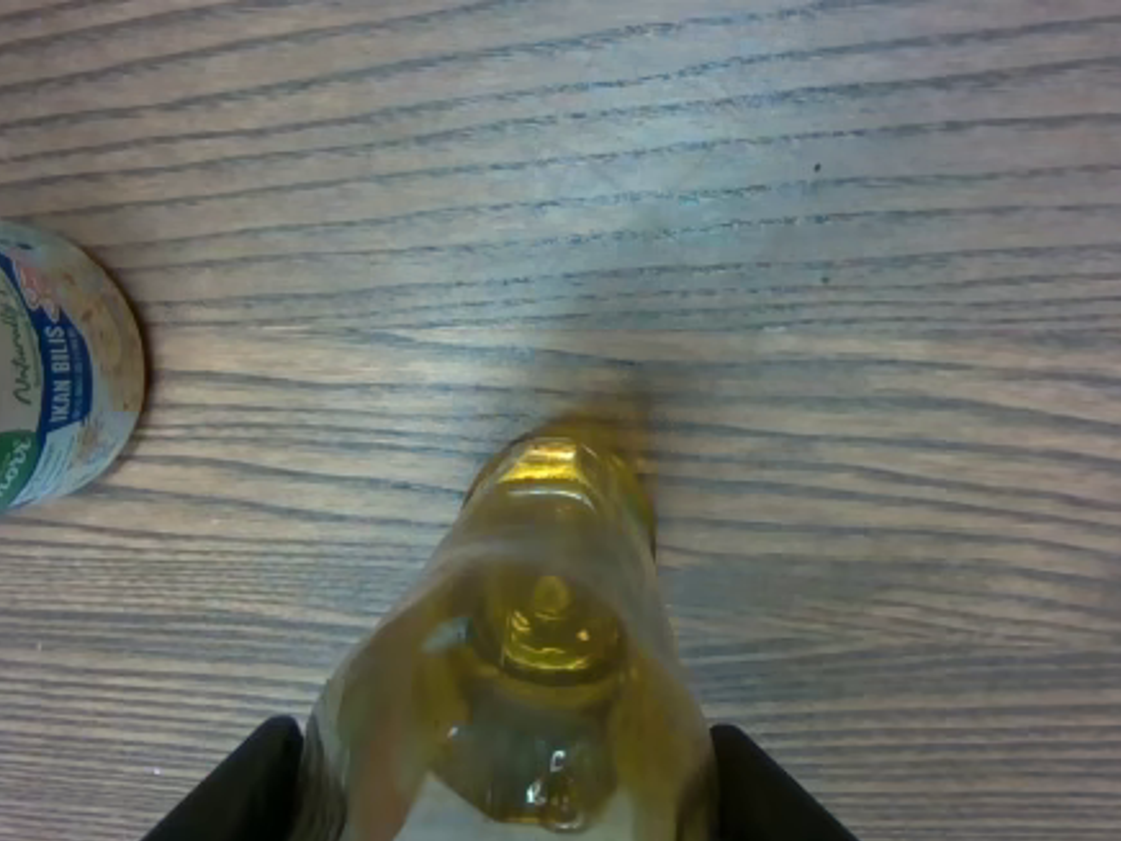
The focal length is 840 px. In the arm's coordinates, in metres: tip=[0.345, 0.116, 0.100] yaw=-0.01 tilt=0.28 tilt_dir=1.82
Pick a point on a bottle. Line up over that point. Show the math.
Bottle: pixel (510, 785)
Going straight down, the gripper lands at: (563, 535)
Offset right in the image ≈ 0.000 m
Offset up in the image ≈ 0.009 m (measured parallel to the ground, though from here the point appears below the landing spot)
Image right, in the arm's axes = (cos(yaw), sin(yaw)) = (cos(-0.01), sin(-0.01)) = (1.000, -0.010)
Image up, in the arm's axes = (-sin(yaw), cos(yaw)) = (0.010, 1.000)
Move = offset right · image right + offset up · image up = 0.000 · (1.000, -0.010) + 0.009 · (0.010, 1.000) = (0.000, 0.009) m
New position = tip + move = (0.345, 0.116) + (0.000, 0.009) = (0.345, 0.125) m
Distance to move = √(0.000² + 0.009²) = 0.009 m
Already lined up (within 0.02 m)? 0.009 < 0.02, so yes
